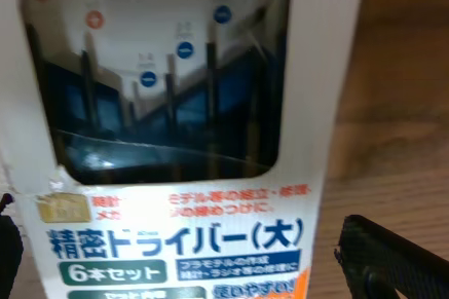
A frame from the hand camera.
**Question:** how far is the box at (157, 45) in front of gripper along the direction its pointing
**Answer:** About 0.7 cm, forward only.

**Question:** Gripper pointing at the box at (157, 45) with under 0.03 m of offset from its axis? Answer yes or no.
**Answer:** No.

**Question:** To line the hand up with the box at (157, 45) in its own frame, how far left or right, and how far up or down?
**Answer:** The gripper should go 0.4 cm to the left and 5.5 cm up.

